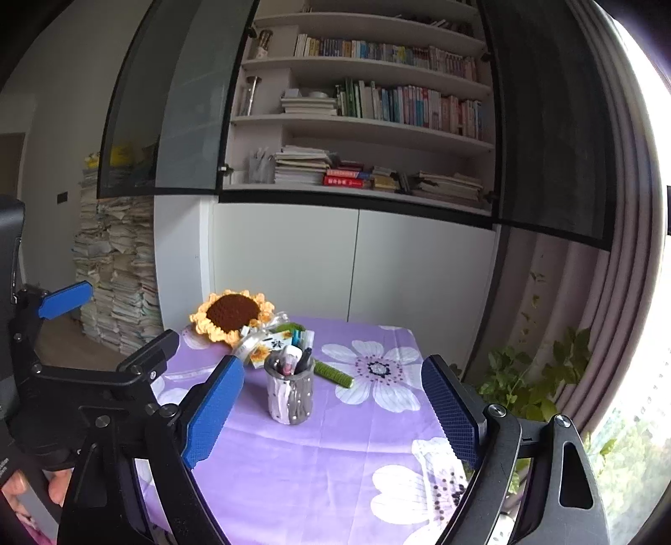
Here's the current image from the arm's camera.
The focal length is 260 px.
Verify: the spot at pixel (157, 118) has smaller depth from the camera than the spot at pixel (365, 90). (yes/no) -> Yes
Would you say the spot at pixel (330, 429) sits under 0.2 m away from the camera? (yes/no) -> No
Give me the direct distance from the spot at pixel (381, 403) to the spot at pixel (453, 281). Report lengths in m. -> 0.619
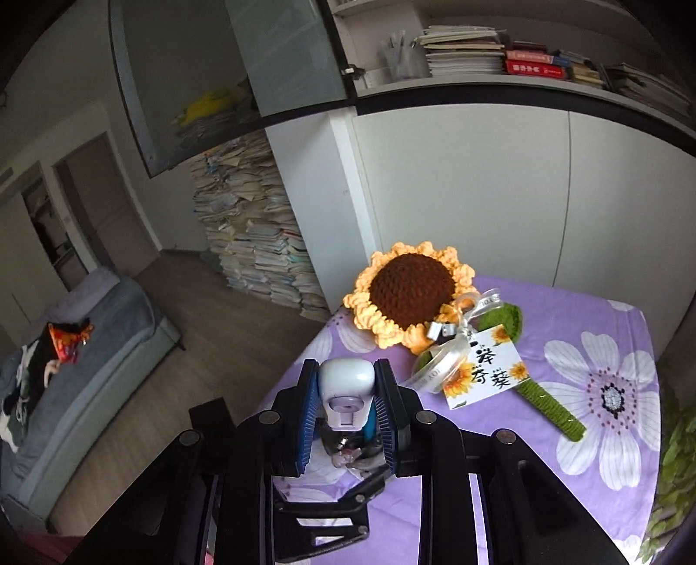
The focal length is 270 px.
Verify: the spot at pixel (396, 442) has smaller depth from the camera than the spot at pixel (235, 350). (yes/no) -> Yes
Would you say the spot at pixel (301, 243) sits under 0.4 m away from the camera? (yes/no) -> No
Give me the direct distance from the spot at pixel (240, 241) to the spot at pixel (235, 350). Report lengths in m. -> 0.556
